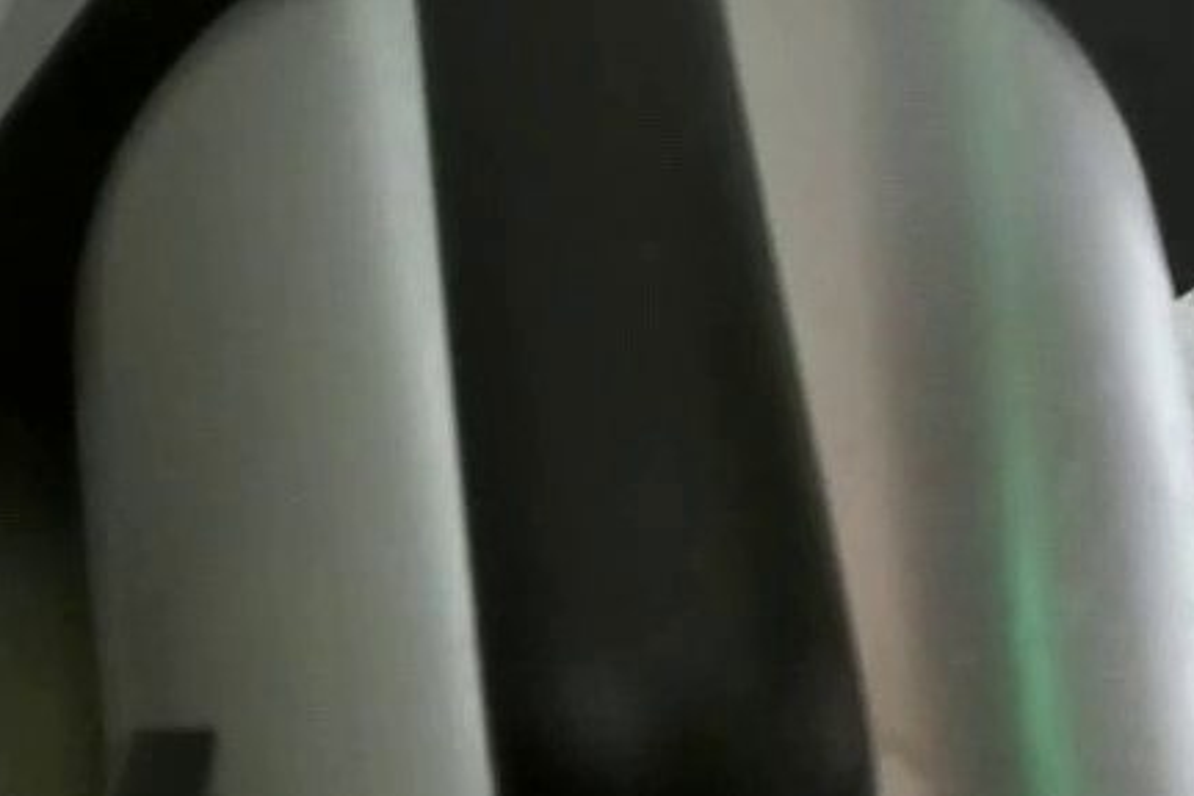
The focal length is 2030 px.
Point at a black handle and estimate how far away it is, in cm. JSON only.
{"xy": [667, 650], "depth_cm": 14.7}
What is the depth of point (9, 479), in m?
0.332
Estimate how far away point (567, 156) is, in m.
0.168
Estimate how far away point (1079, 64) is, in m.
0.266
